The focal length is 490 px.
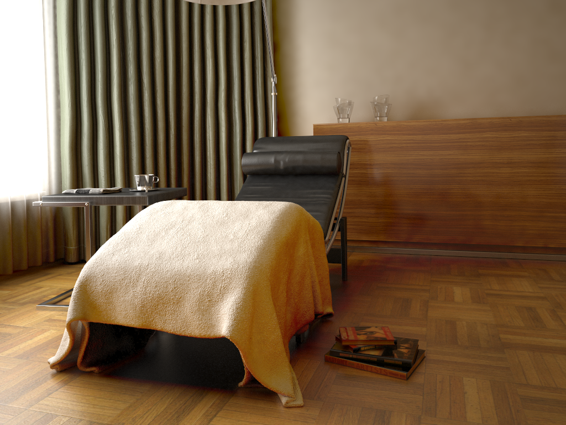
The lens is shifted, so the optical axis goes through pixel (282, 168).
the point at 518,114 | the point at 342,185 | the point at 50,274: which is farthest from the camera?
the point at 518,114

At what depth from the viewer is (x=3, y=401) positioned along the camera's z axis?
1396mm

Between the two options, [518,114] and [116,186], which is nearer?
[116,186]

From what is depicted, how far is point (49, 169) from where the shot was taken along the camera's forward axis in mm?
3046

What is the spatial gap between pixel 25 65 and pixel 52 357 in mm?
1934

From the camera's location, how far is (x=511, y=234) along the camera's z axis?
3.08 metres

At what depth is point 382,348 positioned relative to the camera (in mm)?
1616

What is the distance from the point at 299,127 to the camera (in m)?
3.94

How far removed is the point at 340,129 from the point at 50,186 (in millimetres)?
1926

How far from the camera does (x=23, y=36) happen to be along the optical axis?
2913 mm

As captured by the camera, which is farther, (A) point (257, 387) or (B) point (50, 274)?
(B) point (50, 274)

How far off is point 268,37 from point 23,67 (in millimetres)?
1485

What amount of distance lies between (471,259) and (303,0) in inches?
91.1

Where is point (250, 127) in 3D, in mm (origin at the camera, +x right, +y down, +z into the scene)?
(-247, -307, 3668)

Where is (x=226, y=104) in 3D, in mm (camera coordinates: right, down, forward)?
(-423, -483, 3680)

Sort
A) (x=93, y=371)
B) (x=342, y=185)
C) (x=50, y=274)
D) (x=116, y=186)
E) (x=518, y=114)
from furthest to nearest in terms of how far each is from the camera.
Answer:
(x=518, y=114) > (x=116, y=186) > (x=50, y=274) > (x=342, y=185) > (x=93, y=371)

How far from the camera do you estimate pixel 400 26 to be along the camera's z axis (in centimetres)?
367

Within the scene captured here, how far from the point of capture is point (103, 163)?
10.4ft

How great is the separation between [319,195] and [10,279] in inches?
72.7

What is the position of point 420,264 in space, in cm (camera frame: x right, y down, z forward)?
(84, 59, 298)

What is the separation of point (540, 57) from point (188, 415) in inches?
128

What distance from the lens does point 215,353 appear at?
1703 millimetres

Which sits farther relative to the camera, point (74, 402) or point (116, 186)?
point (116, 186)
